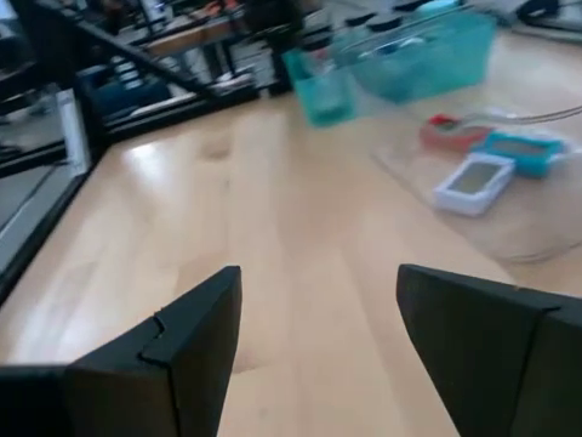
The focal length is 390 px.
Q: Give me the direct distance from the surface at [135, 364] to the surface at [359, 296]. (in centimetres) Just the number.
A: 22.8
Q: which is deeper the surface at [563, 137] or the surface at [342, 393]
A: surface at [563, 137]
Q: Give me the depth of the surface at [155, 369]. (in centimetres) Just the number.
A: 5.6
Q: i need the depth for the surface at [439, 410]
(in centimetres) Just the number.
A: 19.8
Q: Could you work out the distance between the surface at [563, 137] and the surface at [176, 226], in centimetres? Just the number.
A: 38.1
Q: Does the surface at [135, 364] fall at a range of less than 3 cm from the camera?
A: No.
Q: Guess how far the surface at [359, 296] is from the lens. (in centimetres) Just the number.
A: 27.1
